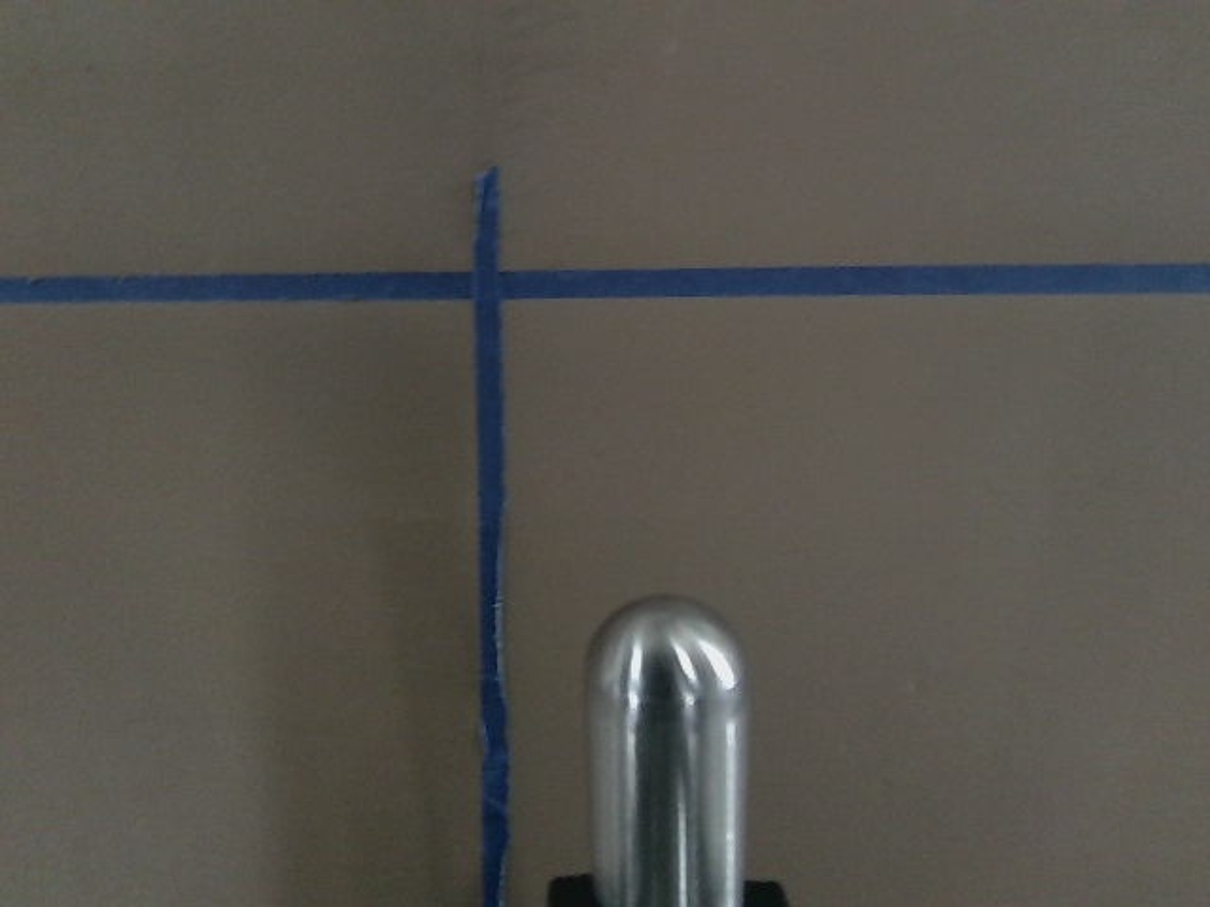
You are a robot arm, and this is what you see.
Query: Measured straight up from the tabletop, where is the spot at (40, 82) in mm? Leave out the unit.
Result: 0
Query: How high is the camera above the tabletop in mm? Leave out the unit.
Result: 303
